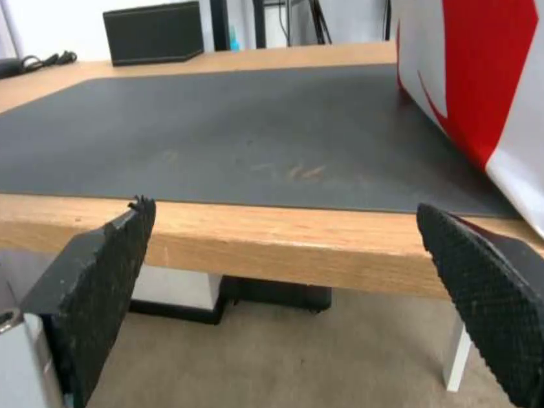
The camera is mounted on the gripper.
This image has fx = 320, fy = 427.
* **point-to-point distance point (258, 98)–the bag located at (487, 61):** 299 mm
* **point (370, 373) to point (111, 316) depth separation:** 954 mm
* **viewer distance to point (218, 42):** 982 mm
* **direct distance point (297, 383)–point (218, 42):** 866 mm
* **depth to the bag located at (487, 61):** 187 mm
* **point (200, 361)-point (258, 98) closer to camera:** Point (258, 98)
